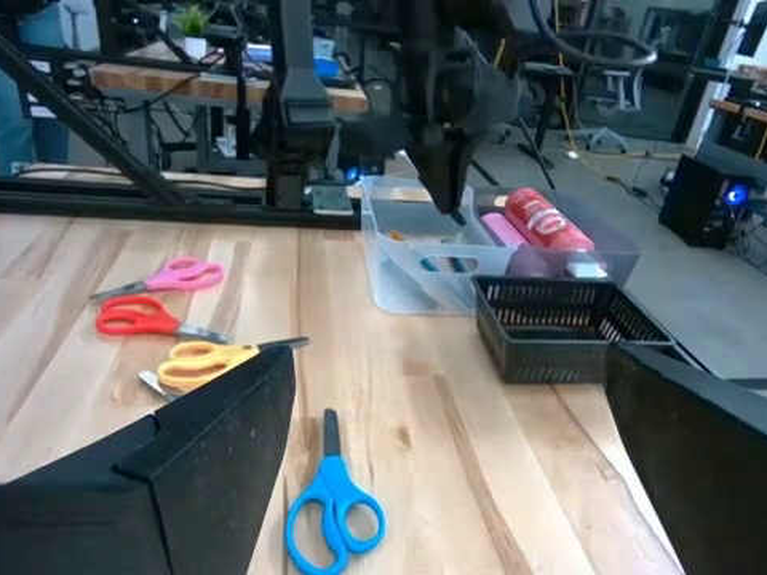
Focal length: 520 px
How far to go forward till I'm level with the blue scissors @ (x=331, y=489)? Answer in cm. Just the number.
15.6
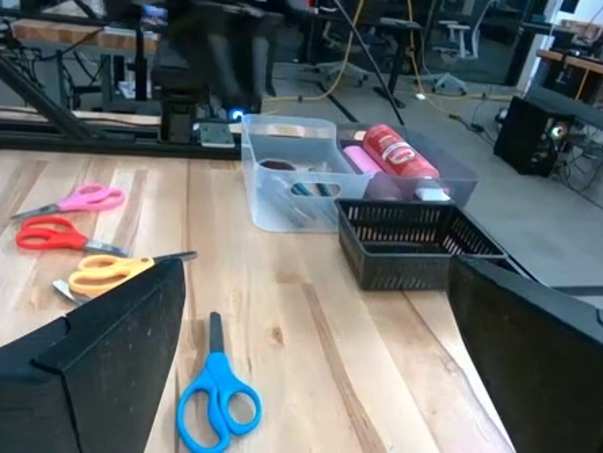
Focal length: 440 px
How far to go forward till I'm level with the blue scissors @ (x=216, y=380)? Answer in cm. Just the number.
15.7
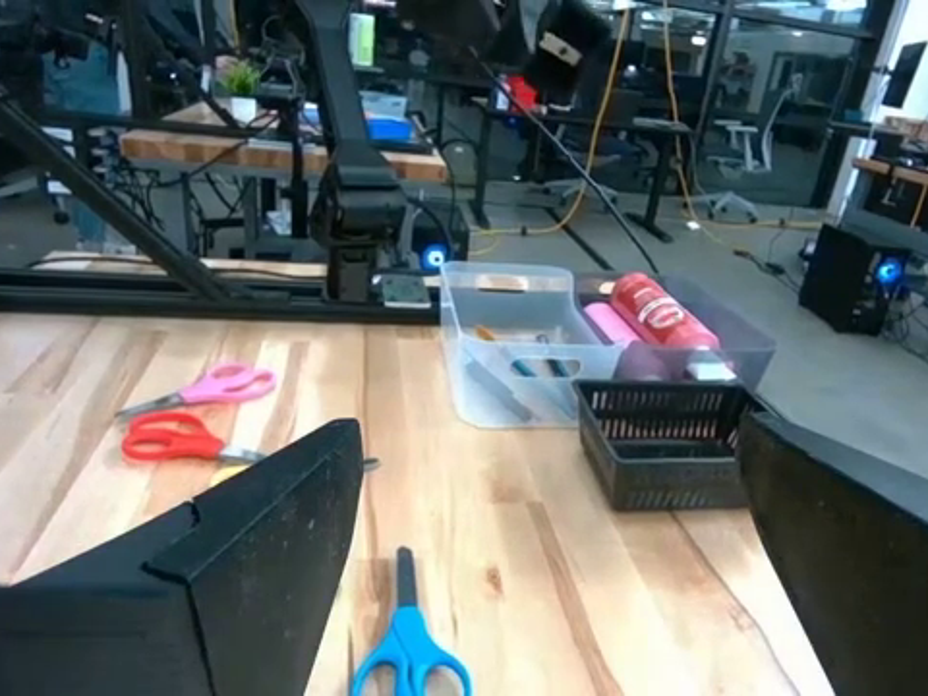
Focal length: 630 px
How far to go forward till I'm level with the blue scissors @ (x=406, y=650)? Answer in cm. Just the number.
14.4
